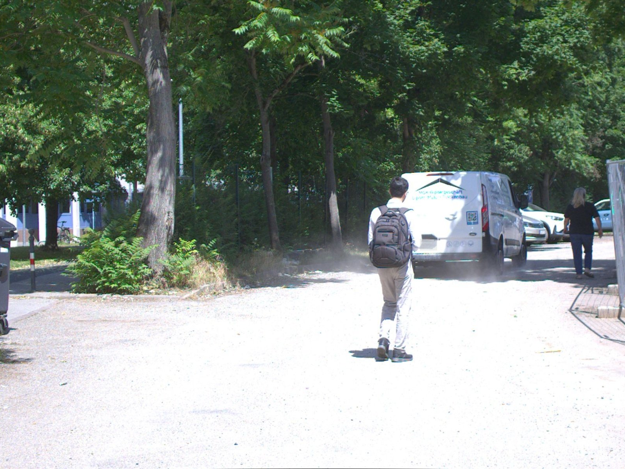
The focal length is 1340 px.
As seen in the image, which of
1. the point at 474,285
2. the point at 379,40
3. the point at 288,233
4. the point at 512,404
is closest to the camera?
the point at 512,404

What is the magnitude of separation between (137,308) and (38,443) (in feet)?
35.5

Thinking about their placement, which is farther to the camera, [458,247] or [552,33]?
[552,33]

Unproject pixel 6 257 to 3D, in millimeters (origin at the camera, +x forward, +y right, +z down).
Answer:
(15585, -3565, 262)

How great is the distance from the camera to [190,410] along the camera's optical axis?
33.4ft

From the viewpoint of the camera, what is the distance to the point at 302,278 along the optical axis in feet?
82.7

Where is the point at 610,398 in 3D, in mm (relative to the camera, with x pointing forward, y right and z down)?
(10644, 2372, 1298)

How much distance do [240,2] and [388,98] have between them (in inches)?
459

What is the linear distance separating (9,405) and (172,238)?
11073 mm

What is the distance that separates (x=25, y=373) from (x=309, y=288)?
1090 centimetres

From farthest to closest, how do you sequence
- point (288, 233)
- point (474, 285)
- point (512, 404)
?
1. point (288, 233)
2. point (474, 285)
3. point (512, 404)

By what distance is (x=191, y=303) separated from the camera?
20.0 meters

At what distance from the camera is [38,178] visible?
117 feet

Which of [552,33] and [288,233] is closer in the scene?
[288,233]

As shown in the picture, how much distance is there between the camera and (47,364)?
510 inches

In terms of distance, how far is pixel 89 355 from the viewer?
44.9 ft

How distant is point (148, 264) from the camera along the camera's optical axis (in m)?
20.9

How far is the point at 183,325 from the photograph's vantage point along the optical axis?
16954mm

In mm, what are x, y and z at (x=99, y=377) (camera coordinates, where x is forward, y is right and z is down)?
(12003, -1912, 1273)

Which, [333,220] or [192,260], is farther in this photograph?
[333,220]

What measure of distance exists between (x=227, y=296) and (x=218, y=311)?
246 centimetres

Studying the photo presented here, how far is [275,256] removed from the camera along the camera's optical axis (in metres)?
25.6

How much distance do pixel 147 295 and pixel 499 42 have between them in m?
16.1
